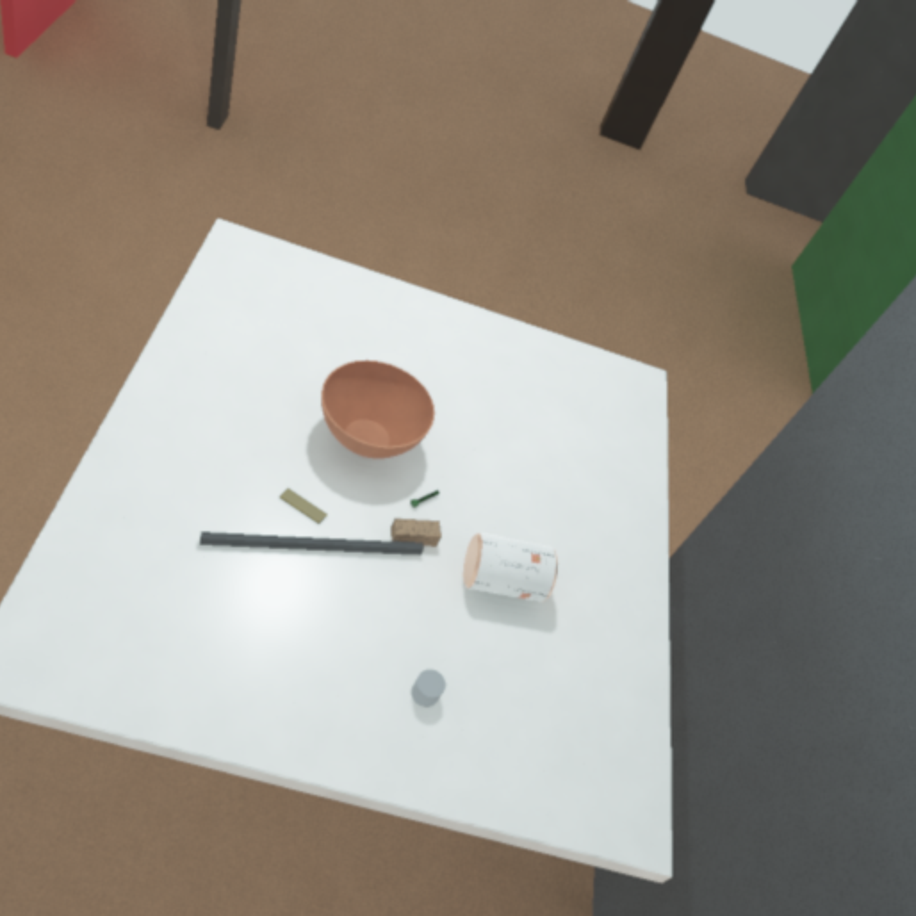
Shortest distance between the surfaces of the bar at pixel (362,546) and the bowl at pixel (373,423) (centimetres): 11.6 cm
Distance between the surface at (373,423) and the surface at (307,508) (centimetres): 18.8 cm
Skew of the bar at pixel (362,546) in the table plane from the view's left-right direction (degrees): 8 deg
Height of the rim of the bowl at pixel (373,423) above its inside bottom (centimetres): 7.6 cm
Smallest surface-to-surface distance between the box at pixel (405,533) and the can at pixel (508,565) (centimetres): 3.7 cm
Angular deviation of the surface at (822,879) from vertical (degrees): 0 deg
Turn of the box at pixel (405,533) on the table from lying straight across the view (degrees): 8 deg
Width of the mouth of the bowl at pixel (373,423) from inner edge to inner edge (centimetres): 15.4 cm
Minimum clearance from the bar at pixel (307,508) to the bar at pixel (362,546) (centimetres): 3.0 cm
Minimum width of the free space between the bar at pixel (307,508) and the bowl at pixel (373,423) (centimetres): 8.9 cm
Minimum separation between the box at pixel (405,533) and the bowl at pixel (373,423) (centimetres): 8.5 cm
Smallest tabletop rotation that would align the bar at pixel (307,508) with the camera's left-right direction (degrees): 29 deg
